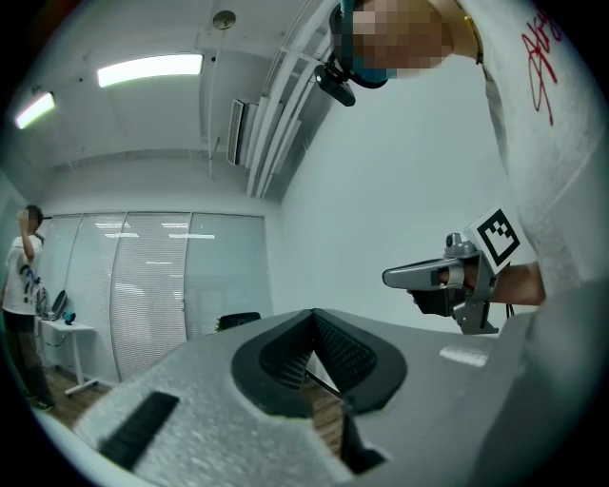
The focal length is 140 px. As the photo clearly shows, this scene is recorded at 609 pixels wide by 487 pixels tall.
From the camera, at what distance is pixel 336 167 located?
125.8cm

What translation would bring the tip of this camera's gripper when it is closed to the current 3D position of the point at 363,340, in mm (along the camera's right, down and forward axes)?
(21, -3, -47)

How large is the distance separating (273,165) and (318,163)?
85.6 cm

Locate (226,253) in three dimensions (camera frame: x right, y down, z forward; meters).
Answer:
(-1.186, 0.162, 1.980)

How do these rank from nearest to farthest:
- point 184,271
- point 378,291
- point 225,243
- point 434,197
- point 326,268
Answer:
point 434,197
point 378,291
point 326,268
point 184,271
point 225,243

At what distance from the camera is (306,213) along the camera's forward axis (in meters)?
1.723

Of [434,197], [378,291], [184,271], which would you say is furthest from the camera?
[184,271]

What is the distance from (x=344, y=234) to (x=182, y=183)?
2.794 meters

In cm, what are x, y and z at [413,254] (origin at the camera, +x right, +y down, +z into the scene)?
(56.0, 6.2, 65.3)

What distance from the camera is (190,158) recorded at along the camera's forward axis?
82.69 inches

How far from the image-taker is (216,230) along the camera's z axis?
79.44 inches

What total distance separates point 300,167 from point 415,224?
183.1 centimetres

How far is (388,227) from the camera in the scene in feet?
2.609

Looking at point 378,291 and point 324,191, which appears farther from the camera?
point 324,191

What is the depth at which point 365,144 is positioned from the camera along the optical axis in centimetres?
93.5

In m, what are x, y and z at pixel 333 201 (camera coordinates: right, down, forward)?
(0.247, -0.382, 1.281)

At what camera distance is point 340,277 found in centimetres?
114.6

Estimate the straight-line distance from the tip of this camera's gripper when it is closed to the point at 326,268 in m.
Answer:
1.230

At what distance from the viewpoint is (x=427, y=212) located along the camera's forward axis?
0.588 m

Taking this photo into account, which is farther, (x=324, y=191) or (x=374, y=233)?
(x=324, y=191)

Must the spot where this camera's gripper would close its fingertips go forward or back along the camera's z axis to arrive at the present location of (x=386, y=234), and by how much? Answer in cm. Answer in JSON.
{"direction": "forward", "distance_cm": 69.5}

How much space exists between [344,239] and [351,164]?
63.2cm

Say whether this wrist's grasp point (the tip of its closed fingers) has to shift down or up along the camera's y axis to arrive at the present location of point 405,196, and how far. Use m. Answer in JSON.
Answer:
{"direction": "up", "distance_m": 0.314}

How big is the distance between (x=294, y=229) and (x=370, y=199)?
1.255 metres

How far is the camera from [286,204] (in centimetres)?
237.4

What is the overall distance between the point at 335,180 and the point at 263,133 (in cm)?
118.3

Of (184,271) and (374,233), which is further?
(184,271)
